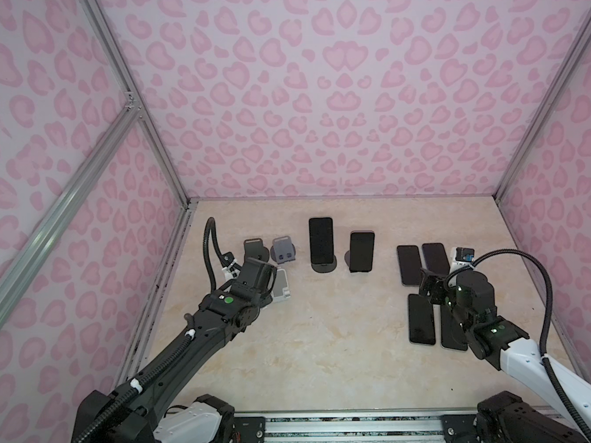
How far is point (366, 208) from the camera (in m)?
1.206
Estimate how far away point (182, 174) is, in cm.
117.2
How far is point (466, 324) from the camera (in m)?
0.665
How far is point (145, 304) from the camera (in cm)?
100.4
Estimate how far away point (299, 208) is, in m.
1.204
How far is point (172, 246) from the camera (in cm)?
113.9
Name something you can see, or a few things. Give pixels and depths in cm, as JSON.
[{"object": "grey round phone stand", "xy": [282, 250], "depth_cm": 102.8}]
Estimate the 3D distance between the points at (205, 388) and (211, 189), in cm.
69.2
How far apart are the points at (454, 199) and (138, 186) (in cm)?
107.2
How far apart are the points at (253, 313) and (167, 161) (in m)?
0.730
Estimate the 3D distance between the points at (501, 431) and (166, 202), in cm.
114.1
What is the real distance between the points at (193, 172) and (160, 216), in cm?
18.8
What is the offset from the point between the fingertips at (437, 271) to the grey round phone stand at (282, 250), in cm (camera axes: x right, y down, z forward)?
-42.1, -4.0, 17.5
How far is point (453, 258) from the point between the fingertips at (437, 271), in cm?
11.2
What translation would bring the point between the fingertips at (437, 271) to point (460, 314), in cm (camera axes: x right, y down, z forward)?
-1.1, 6.6, -17.6
